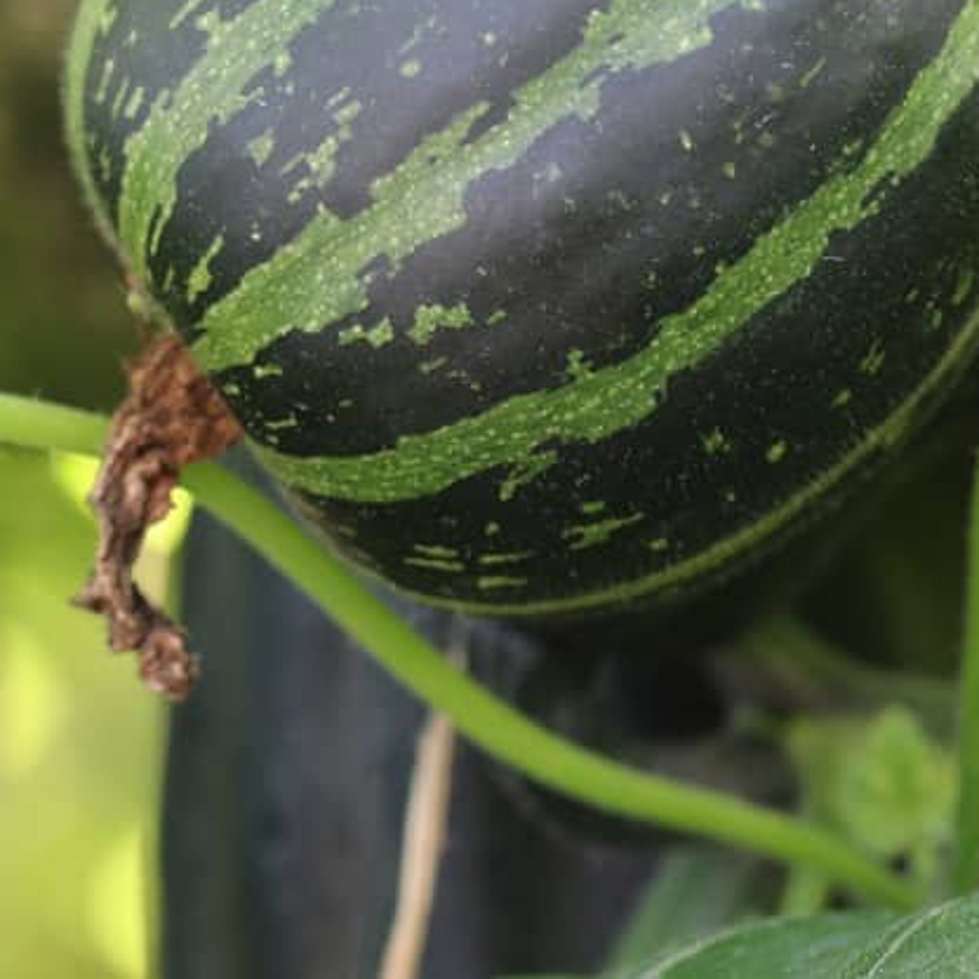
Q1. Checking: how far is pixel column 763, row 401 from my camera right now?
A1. It's 54.6 centimetres away.

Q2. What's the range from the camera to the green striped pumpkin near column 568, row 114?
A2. Somewhere near 53.2 centimetres.

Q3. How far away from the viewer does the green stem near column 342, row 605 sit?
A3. The camera is 56.1 centimetres from the green stem near column 342, row 605.

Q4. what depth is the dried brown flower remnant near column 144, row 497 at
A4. I'd say 55.9 centimetres.

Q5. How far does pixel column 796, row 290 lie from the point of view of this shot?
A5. It's 53.9 centimetres away.

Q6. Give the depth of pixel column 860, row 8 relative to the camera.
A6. The depth is 53.8 centimetres.

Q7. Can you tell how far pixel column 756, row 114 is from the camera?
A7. It's roughly 53.4 centimetres from the lens.

